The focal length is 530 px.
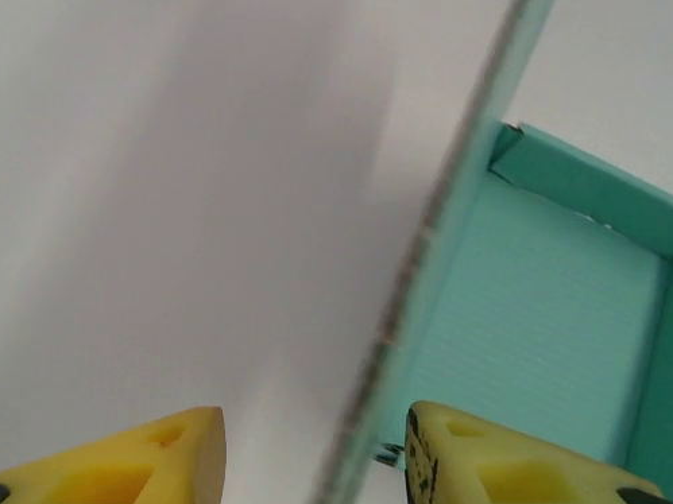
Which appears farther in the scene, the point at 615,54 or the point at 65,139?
the point at 615,54

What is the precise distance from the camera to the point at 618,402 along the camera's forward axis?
0.259 meters

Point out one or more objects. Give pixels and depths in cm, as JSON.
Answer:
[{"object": "tray", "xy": [554, 345], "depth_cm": 26.6}]

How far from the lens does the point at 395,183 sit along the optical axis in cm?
29.9

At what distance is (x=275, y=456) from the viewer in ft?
0.799

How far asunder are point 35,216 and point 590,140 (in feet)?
1.051

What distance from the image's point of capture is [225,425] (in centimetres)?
24.8

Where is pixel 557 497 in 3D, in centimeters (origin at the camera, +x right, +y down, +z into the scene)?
(2.8, 3.1, 6.9)

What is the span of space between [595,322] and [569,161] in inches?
3.23

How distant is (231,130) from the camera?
31.0cm

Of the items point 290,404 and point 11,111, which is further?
point 11,111

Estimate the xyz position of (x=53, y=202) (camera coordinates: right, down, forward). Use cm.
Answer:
(-16.0, -2.8, 28.8)

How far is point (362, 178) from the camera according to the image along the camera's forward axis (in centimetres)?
30.0

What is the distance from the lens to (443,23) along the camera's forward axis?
0.346 m

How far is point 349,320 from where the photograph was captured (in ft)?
0.882

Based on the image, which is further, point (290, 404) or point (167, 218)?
point (167, 218)

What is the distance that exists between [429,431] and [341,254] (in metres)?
0.204

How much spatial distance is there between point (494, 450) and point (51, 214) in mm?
281
